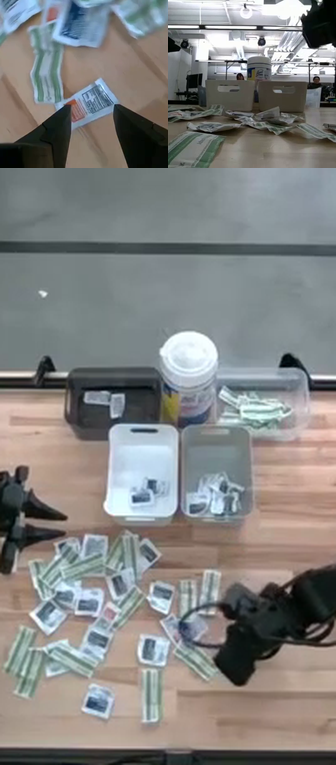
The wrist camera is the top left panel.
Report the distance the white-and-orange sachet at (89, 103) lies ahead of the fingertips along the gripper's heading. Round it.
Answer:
3 centimetres
